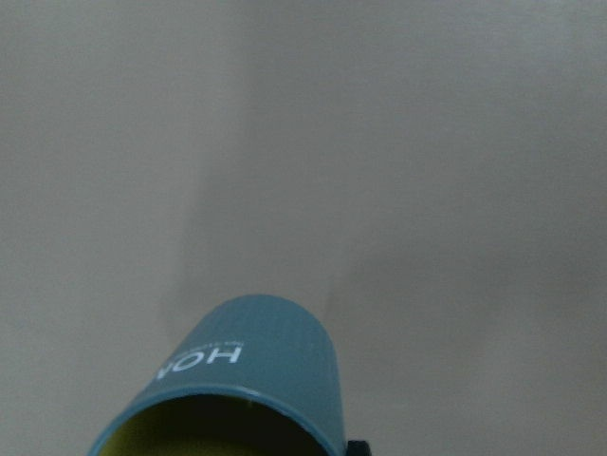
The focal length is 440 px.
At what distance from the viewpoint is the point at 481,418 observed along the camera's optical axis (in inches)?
9.59

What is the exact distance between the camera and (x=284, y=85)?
10.45 inches

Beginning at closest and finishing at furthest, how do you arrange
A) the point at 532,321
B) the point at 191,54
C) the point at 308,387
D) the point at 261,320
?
the point at 308,387 < the point at 261,320 < the point at 532,321 < the point at 191,54

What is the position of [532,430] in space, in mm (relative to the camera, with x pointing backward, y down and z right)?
(-238, 111, 124)

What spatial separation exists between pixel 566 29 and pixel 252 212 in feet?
0.657

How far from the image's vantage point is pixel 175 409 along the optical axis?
0.544ft

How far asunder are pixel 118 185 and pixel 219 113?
0.084m

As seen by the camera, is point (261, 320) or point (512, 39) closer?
point (261, 320)

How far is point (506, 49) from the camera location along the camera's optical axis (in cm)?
23.9

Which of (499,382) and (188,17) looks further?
(188,17)

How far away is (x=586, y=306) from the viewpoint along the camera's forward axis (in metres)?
0.232

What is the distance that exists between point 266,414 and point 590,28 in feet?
0.835

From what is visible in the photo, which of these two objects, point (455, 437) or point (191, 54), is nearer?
point (455, 437)

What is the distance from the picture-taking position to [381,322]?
0.835 ft

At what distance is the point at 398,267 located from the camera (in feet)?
0.828

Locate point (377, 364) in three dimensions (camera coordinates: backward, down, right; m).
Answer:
(-0.255, 0.080, 0.043)

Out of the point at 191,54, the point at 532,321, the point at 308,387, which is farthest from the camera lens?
the point at 191,54

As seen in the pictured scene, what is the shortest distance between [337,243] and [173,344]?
12.3 centimetres

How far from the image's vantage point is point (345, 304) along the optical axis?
0.259 metres

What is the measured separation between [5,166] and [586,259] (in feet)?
1.224

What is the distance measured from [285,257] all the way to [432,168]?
0.330ft

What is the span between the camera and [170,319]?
0.279 meters

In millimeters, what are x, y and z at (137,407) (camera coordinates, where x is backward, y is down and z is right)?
(-125, 51, -48)
